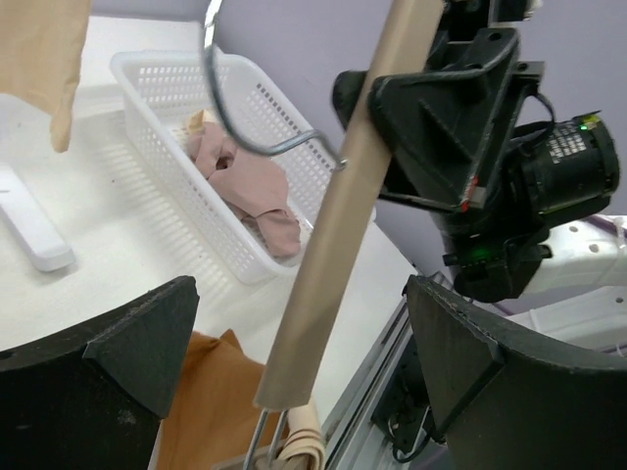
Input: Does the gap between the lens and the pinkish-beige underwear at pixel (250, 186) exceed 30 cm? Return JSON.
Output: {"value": true}
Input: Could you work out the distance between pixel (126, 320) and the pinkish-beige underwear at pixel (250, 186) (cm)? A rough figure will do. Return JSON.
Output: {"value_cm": 44}
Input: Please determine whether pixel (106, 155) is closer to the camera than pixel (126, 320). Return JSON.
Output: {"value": false}
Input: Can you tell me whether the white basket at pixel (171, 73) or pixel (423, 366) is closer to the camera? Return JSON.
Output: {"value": "pixel (423, 366)"}
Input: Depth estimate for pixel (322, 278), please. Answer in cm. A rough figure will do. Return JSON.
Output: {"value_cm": 15}
